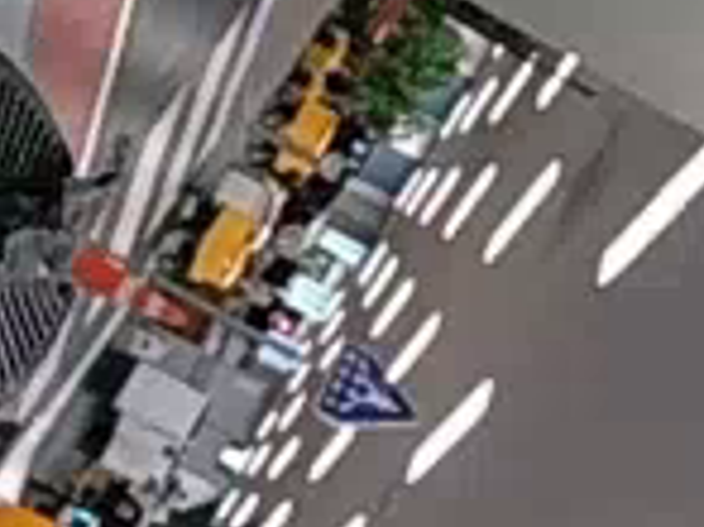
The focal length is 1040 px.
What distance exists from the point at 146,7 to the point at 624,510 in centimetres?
280.5

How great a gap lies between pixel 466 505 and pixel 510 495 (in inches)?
23.19

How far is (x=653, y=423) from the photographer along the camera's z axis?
4.139 meters

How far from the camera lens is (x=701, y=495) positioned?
3.475 meters

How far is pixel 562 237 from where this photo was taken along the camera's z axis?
6815 millimetres

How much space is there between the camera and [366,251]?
435.67 inches

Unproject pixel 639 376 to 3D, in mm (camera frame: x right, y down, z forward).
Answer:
(1264, 493, 4520)

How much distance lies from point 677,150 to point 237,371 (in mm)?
5613

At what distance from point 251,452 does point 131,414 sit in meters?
1.514

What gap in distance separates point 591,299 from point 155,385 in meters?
4.829

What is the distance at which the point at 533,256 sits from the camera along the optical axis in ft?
23.767

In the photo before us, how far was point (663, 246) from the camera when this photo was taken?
16.561ft

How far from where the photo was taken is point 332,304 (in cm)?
1067.0

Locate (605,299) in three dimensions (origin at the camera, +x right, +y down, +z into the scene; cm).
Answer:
(134.1, 18.8, 542.6)

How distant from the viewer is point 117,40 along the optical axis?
425.2cm

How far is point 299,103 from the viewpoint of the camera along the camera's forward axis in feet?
33.994

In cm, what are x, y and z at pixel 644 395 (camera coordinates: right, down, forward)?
(123.6, 55.6, 435.0)
